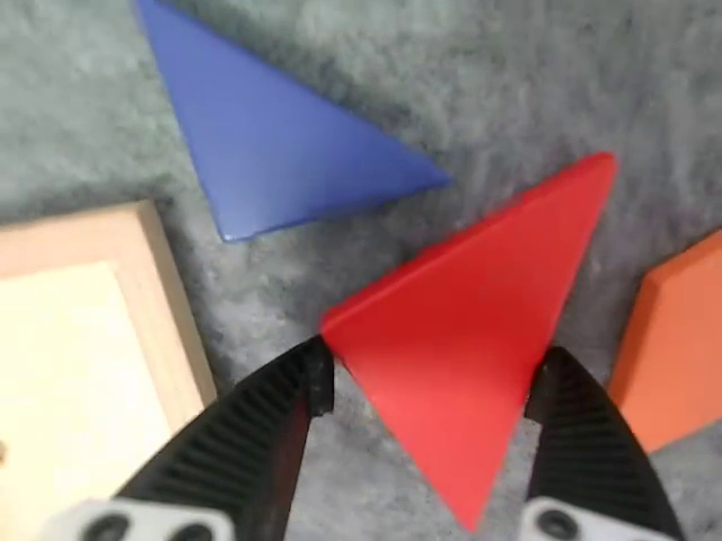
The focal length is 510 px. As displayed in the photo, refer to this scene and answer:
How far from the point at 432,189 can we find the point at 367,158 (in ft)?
0.067

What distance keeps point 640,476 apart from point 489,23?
0.084m

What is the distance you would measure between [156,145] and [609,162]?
0.303 ft

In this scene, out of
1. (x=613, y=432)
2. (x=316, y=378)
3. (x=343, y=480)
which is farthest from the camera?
(x=343, y=480)

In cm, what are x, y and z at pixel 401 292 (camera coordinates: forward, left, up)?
(10.7, -0.9, -0.6)

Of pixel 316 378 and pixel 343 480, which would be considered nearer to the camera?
pixel 316 378

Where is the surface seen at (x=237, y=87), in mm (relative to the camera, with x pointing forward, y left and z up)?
(92, 21, 32)

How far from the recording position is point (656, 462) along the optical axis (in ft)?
0.423

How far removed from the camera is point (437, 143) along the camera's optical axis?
4.22 inches

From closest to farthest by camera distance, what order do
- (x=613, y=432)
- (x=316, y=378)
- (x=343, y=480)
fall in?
(x=613, y=432) → (x=316, y=378) → (x=343, y=480)

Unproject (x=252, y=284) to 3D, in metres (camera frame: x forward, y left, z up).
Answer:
(0.122, 0.025, -0.005)

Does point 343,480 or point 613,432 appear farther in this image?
point 343,480

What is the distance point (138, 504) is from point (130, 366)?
5.9cm

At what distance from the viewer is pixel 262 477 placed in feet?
0.276

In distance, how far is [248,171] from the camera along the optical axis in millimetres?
96

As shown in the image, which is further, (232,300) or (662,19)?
(232,300)

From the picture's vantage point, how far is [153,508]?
73mm

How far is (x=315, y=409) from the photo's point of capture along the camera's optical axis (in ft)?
0.378

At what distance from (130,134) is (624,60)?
4.00 inches

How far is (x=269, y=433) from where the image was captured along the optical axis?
0.093 meters

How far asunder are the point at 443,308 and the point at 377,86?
0.156 feet

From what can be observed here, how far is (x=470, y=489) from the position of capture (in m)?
0.124

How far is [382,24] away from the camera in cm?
10.0
